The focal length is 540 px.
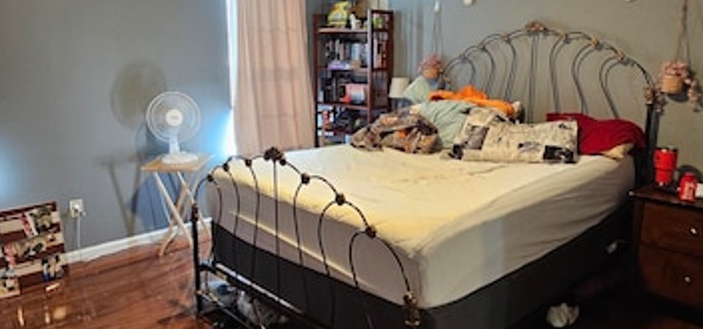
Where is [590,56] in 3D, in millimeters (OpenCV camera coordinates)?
(1469, -666, 3339)

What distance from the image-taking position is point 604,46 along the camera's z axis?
3263 millimetres

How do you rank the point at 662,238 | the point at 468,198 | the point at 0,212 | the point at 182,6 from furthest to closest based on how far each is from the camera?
the point at 182,6 → the point at 0,212 → the point at 662,238 → the point at 468,198

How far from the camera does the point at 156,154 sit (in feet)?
13.1

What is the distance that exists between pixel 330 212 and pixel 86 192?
7.69 feet

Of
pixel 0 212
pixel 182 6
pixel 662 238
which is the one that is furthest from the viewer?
pixel 182 6

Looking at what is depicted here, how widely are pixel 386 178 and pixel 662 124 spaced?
1.69 metres

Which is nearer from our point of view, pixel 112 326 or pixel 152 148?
pixel 112 326

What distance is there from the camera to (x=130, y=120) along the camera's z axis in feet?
12.5

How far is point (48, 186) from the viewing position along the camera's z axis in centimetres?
349

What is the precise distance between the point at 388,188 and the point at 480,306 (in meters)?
0.67

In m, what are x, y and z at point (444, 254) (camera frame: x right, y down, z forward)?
(0.32, 0.31, 1.86)

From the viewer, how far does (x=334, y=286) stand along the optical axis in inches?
86.0

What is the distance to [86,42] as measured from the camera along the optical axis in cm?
351

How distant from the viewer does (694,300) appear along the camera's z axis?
271 centimetres

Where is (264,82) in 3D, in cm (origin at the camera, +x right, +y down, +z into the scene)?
(-73, -68, 446)

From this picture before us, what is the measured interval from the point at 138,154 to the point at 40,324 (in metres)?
1.39

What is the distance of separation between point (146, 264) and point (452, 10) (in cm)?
282

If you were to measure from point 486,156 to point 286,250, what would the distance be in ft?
4.45

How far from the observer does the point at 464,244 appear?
195cm

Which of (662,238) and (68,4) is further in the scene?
(68,4)

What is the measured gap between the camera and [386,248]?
1.88 metres

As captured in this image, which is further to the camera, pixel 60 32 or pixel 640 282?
pixel 60 32
